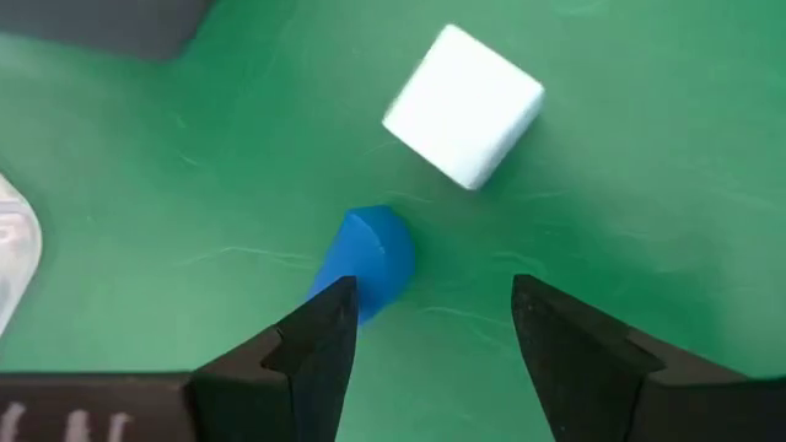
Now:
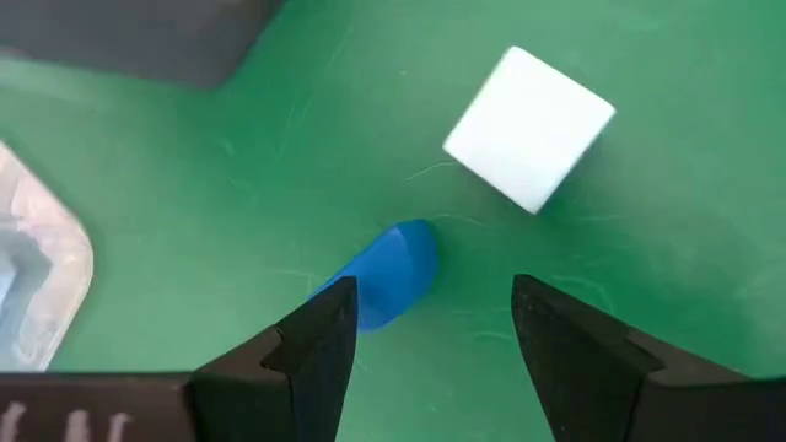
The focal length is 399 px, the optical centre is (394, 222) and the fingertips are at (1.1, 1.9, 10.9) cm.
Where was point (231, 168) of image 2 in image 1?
[182, 144]
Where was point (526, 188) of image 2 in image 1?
[461, 166]
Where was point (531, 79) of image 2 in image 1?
[464, 58]
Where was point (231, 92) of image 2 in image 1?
[183, 66]
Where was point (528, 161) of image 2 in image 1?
[459, 137]
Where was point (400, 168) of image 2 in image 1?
[351, 147]
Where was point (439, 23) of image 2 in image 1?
[385, 2]
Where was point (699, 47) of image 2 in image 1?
[626, 31]
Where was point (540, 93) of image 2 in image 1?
[473, 70]
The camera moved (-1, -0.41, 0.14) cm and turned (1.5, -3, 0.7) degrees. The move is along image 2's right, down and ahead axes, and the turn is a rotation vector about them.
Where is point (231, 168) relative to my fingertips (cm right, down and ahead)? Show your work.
Match in image 1: (182, 144)
Lens distortion: small
Corrected for the turn = (182, 144) rotated by (-1.5, 3, -0.7) degrees = (208, 159)
Disparity in x = 208 - 231 = -23 px
Pixels from centre = 208 - 394 = -186 px
Depth = (focal length * move right - pixels from centre * move ahead) / disparity = (399 * (-1) - (-186) * 0.14) / (-23) = (-399 - (-26.04)) / (-23) = -372.96 / (-23) = 16.2 cm
Right of the camera = (x - centre x) * depth / focal length = (231 - 394) * 16.2 / 399 = -6.6 cm
Down from the camera = (y - centre y) * depth / focal length = (168 - 222) * 16.2 / 399 = -2.2 cm
From the fingertips = (right, down, depth) - fingertips = (-6.6, -2.2, 16.2) - (1.1, 1.9, 10.9) = (-7.7, -4.1, 5.3) cm
Between the fingers? no
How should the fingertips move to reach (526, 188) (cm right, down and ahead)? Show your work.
Match in image 1: (461, 166)
Lens distortion: small
Corrected for the turn = (461, 166) rotated by (-1.5, 3, -0.7) degrees = (482, 175)
Disparity in x = 482 - 526 = -44 px
Pixels from centre = 482 - 394 = 88 px
Depth = (focal length * move right - pixels from centre * move ahead) / disparity = (399 * (-1) - 88 * 0.14) / (-44) = (-399 - 12.32) / (-44) = -411.32 / (-44) = 9.3 cm
Right of the camera = (x - centre x) * depth / focal length = (526 - 394) * 9.3 / 399 = 3.1 cm
Down from the camera = (y - centre y) * depth / focal length = (188 - 222) * 9.3 / 399 = -0.8 cm
From the fingertips = (right, down, depth) - fingertips = (3.1, -0.8, 9.3) - (1.1, 1.9, 10.9) = (2.0, -2.7, -1.6) cm
Between the fingers? no
